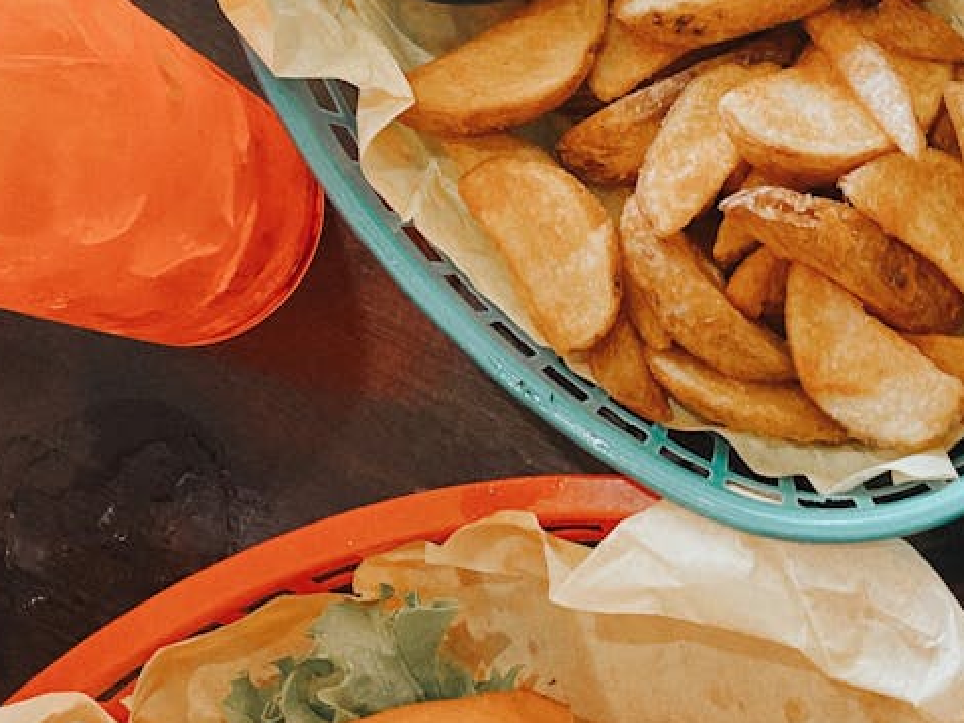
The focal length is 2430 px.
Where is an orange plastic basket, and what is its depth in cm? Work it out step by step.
Pixel: (325, 568)
Endpoints: (15, 695), (622, 476)
Size in pixels = √((622 - 15)² + (695 - 476)²) = 645 px
Physical size ≈ 12.5 cm
Depth = focal length × physical size / size in pixels = 2430 × 12.5 / 645 = 47.1 cm
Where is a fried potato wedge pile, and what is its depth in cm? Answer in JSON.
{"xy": [764, 169], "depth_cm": 47.3}
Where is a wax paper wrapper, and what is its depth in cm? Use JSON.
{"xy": [375, 31], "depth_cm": 49.4}
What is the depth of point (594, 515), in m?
0.471
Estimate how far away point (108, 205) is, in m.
0.454
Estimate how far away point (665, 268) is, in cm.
46.7
